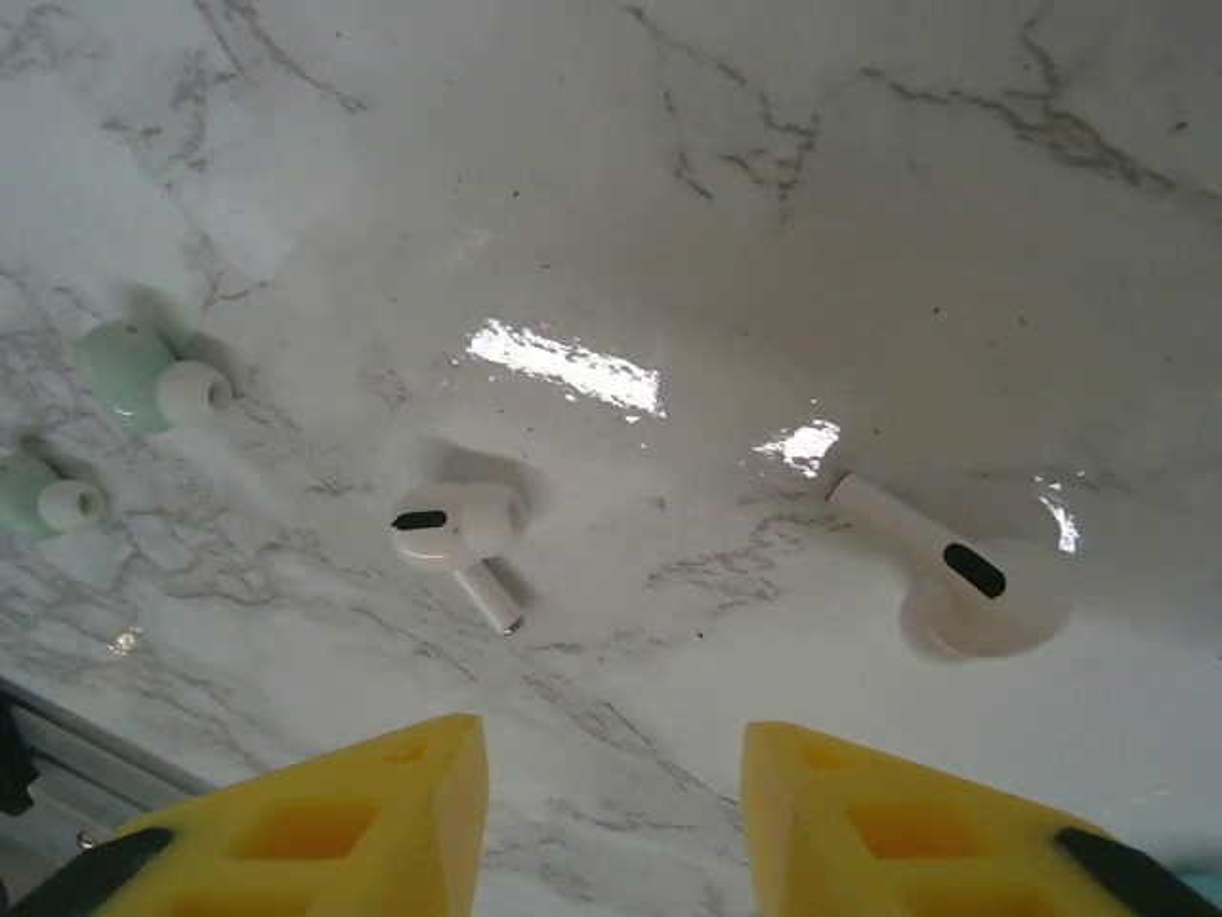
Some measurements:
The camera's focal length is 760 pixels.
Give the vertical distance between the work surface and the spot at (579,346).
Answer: Approximately 0.0cm
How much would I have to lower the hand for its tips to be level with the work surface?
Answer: Approximately 3.8cm
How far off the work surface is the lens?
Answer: Approximately 9.7cm
